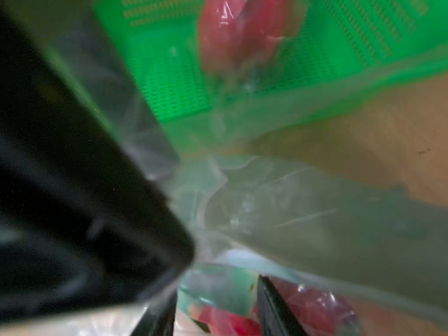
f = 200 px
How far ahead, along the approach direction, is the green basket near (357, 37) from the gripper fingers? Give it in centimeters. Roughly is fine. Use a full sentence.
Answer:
Along the tool axis, the green basket near (357, 37) sits beyond the tool tip by 23 centimeters.
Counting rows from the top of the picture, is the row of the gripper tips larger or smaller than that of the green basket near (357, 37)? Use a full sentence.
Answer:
The row number is larger for the gripper tips.
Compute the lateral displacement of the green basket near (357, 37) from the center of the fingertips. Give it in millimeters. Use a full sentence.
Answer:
The TCP must translate sideways to align with the green basket near (357, 37), by 178 millimeters right.
